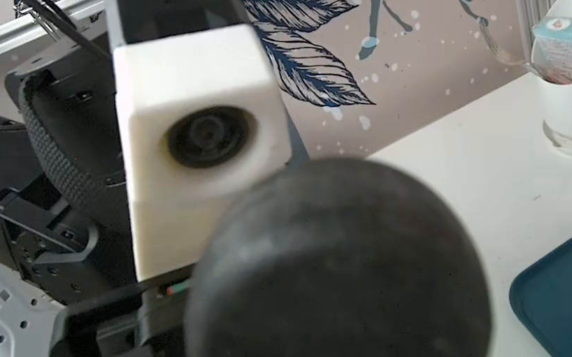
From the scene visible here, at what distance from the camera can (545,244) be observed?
0.497m

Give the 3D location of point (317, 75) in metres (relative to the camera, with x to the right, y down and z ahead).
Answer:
(0.056, -0.161, 0.766)

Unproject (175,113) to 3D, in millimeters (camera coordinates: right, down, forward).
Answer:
(-23, -13, 102)

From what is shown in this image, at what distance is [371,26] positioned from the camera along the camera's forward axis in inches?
29.15

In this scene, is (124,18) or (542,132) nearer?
(124,18)

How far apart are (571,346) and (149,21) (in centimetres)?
44.8

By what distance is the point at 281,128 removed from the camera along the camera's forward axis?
117 mm

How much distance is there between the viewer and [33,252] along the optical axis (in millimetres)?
265

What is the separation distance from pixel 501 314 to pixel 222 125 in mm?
441

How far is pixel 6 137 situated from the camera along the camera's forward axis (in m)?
0.284

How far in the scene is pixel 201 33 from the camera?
104mm

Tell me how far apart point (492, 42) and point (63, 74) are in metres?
0.760

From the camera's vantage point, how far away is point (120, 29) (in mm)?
103

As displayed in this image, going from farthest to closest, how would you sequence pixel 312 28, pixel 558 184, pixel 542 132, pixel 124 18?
pixel 312 28
pixel 542 132
pixel 558 184
pixel 124 18

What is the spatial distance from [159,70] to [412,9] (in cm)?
72.1

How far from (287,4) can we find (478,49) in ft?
1.155

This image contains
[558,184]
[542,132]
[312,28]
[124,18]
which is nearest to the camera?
[124,18]

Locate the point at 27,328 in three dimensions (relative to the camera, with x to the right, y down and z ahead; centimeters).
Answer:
(-21.2, 11.3, 43.6)

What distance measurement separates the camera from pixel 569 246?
47.1cm

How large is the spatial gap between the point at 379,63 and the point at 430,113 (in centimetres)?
14.1

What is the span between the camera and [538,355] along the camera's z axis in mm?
418

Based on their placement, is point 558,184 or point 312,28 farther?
point 312,28
